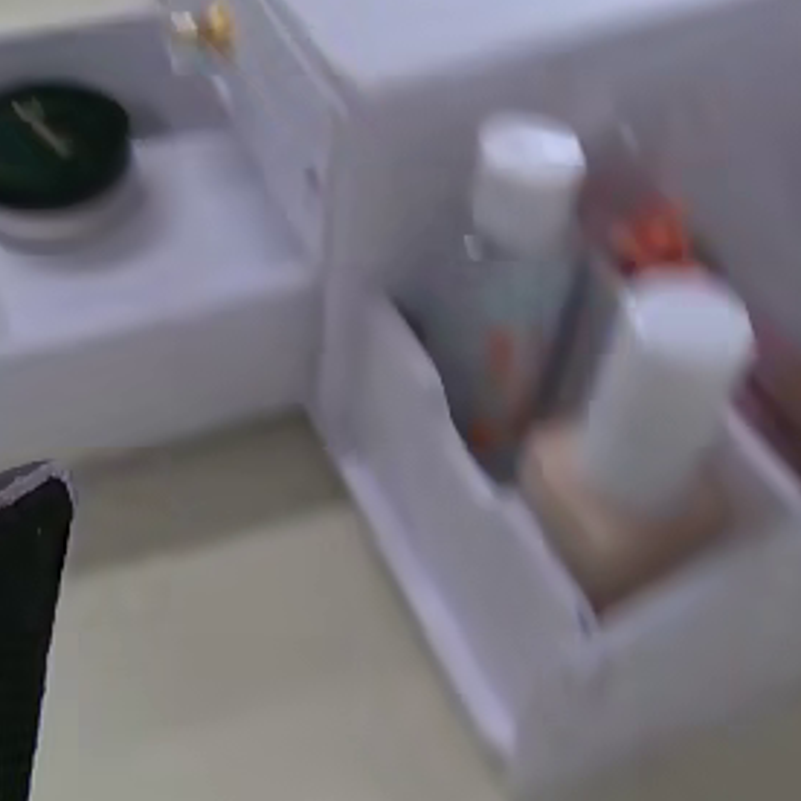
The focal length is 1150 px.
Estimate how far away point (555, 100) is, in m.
0.269
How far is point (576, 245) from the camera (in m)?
0.263
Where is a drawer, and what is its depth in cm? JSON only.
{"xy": [262, 79], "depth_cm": 30.0}
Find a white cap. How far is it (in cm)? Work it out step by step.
Pixel: (535, 166)
Opposite edges: (520, 254), (536, 118)
Size in the image = sqrt((536 - 520)^2 + (254 - 118)^2) = 137 px
Real size: about 3.1 cm
Distance = focal length * real size / size in the image = 1150 * 3.1 / 137 = 26.0 cm
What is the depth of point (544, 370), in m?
0.279
